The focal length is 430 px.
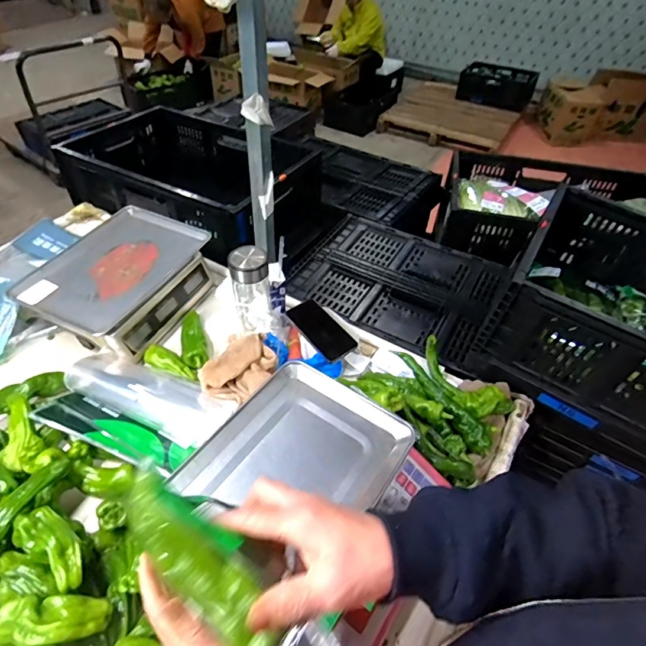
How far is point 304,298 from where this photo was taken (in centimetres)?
97.0

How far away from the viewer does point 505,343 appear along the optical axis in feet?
2.477

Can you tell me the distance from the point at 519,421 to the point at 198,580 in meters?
0.613

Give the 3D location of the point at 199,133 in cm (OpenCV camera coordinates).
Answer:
(-37.5, -57.5, 131.6)

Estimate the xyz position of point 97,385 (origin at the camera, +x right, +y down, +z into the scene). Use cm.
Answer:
(-37.9, 10.5, 72.3)

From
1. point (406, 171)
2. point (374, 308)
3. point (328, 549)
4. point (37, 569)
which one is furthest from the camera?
point (406, 171)

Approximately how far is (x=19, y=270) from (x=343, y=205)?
2.756ft

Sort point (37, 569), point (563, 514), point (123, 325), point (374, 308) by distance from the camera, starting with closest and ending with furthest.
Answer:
point (563, 514) → point (37, 569) → point (123, 325) → point (374, 308)

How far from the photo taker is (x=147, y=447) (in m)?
0.694

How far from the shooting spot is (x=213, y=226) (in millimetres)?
1007

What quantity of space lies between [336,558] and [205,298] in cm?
75.4

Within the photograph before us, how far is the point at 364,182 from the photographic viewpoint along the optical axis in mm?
1413

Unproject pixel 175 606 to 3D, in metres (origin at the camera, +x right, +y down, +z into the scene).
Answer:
(-0.107, 0.206, 0.310)

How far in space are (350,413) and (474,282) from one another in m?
0.564

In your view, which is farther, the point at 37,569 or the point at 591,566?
the point at 37,569

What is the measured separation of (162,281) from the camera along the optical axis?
0.851 m

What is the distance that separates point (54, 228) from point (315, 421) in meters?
0.870

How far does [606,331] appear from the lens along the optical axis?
0.643 meters

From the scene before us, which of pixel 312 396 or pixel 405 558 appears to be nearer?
pixel 405 558

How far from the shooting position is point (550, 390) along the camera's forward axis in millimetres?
762

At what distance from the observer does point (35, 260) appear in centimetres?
102.0

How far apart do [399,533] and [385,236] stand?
938 mm

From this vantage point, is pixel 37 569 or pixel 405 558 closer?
pixel 405 558
